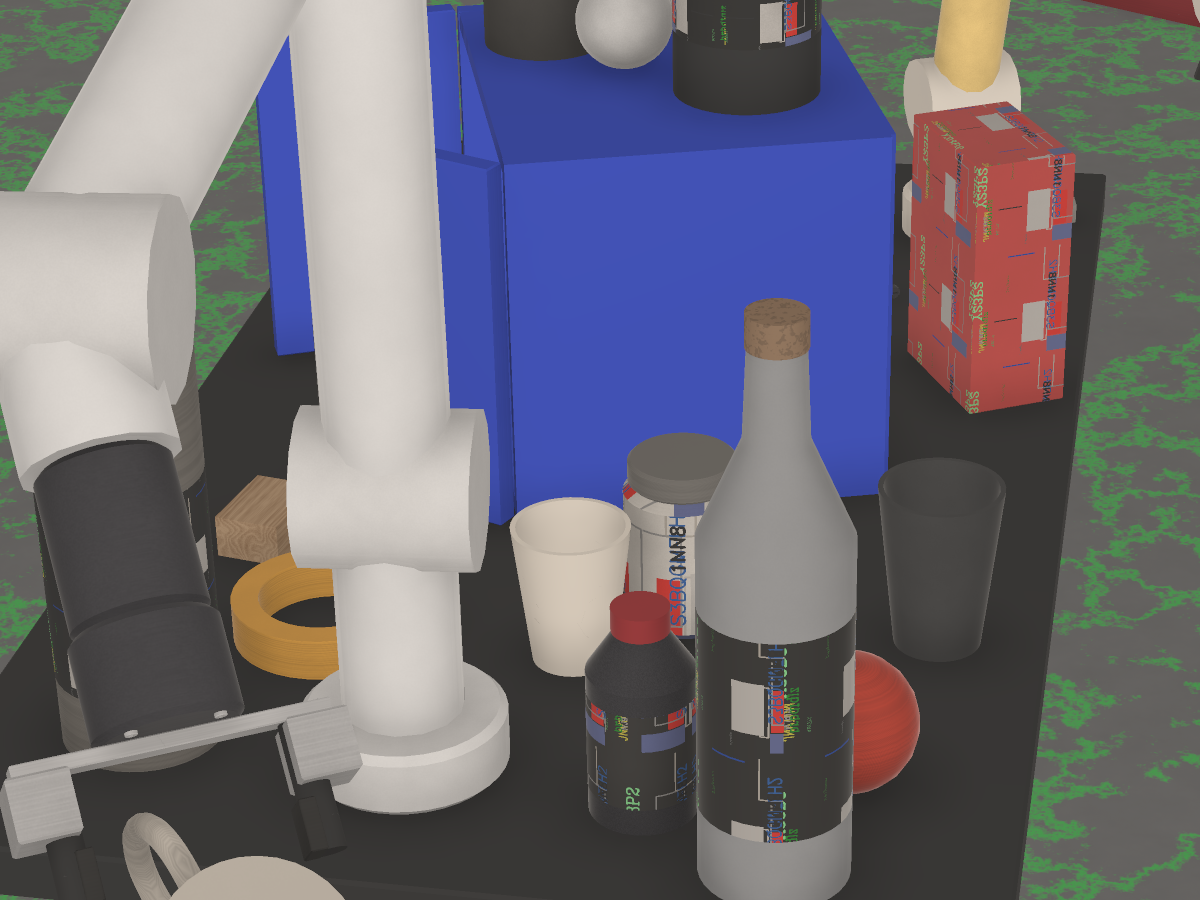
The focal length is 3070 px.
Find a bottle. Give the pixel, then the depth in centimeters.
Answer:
[641, 721], 151.1 centimeters

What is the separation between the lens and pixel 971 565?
1653 millimetres

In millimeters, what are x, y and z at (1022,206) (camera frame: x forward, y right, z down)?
(1895, 261, -150)

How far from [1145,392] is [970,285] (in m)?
1.800

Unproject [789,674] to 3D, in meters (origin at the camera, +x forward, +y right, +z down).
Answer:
(1.422, 0.088, 0.104)

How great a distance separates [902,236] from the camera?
2.206 m

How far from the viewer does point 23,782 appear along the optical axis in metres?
1.113

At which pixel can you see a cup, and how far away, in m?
(569, 577), 1.641 m

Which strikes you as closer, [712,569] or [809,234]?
[712,569]

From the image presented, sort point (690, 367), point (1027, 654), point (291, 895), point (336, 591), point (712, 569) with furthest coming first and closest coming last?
point (690, 367)
point (1027, 654)
point (336, 591)
point (712, 569)
point (291, 895)

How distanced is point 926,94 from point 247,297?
195.1 centimetres

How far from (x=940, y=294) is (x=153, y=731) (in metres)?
0.935

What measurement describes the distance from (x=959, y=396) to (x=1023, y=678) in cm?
33.4

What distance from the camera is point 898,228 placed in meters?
2.219

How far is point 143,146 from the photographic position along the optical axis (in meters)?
1.199

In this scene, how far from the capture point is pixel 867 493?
1.858 meters

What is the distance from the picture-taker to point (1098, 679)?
3091 mm

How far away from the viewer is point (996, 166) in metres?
1.877
